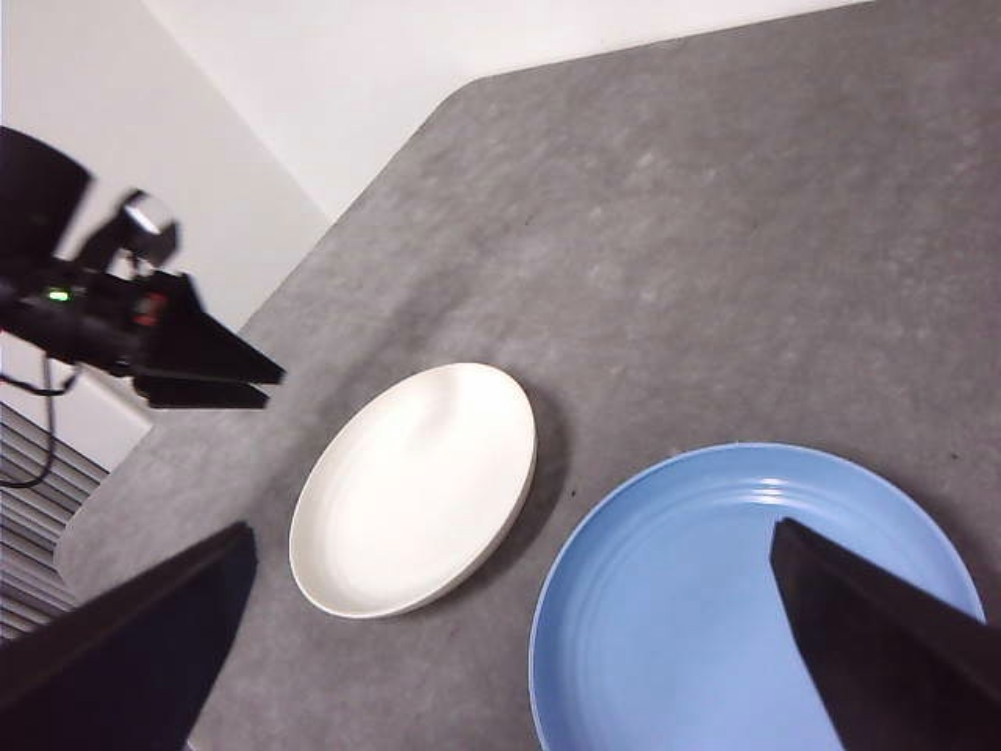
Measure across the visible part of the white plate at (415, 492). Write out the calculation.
Actual span: about 19.4 cm
Edge pixels: (308, 598), (520, 387)
Apparent span = sqrt((520 - 308)^2 + (598 - 387)^2) = 299 px
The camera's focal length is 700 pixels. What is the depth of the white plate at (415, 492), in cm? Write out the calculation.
Distance = focal length * actual span / apparent span = 700 * 19.4 / 299 = 45.4 cm
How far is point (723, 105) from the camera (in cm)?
62.4
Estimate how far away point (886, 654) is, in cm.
9.0
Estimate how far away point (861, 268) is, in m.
0.436
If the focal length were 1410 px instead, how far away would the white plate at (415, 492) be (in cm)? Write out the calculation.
Distance = focal length * actual span / apparent span = 1410 * 19.4 / 299 = 91.5 cm
